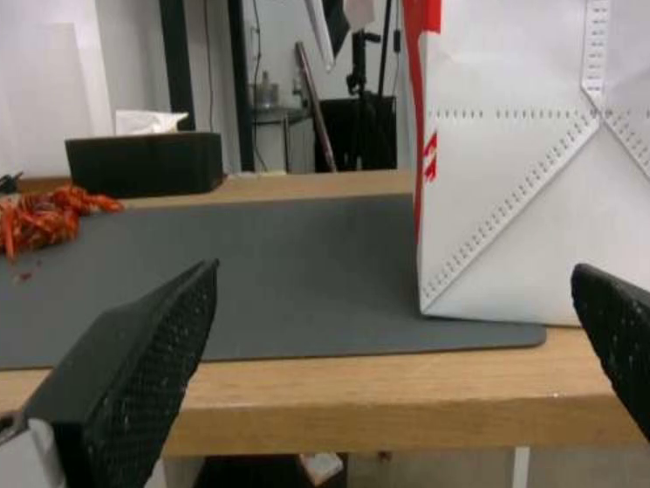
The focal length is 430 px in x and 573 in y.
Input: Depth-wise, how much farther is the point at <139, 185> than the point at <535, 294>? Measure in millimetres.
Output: 466 mm.
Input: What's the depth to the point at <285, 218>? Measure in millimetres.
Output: 534 mm.
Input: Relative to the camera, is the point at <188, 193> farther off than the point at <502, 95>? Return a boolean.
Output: True
